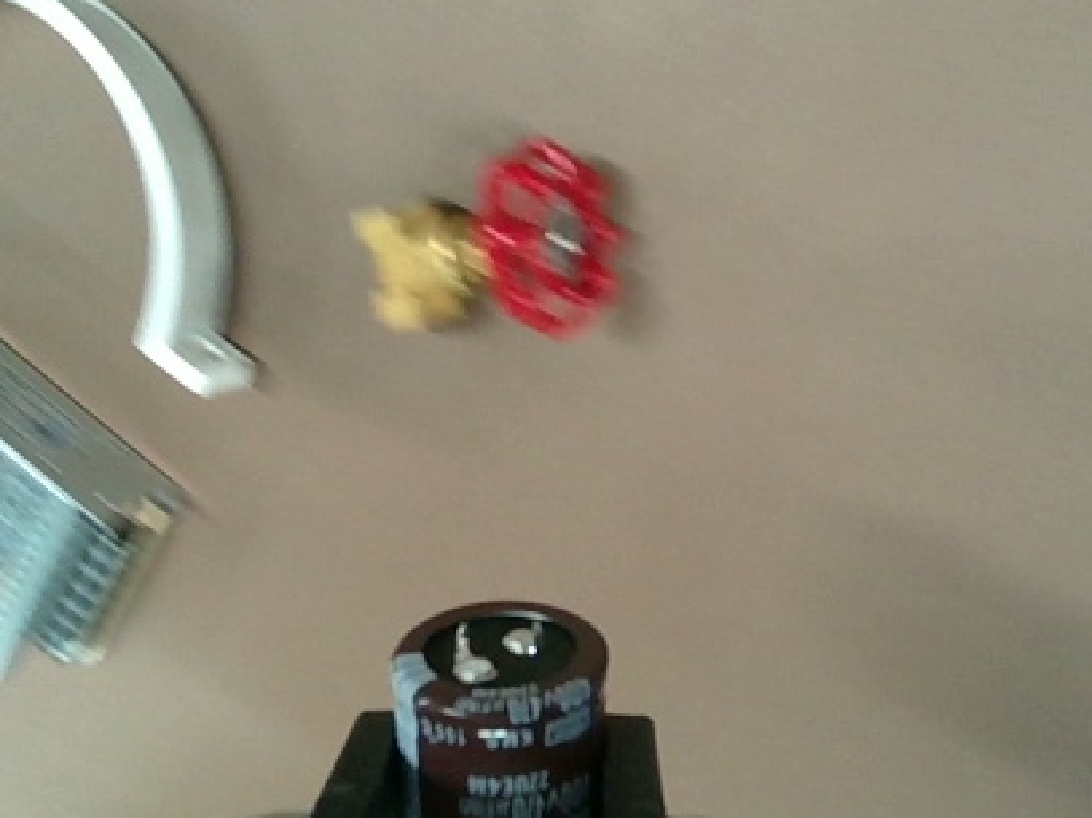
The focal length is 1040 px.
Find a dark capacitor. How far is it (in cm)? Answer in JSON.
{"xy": [503, 784], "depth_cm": 13.5}
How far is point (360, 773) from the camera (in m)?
0.140
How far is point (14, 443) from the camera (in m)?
0.351
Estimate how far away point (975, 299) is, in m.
0.276
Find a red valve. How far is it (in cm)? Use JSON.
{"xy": [546, 240], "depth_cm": 26.6}
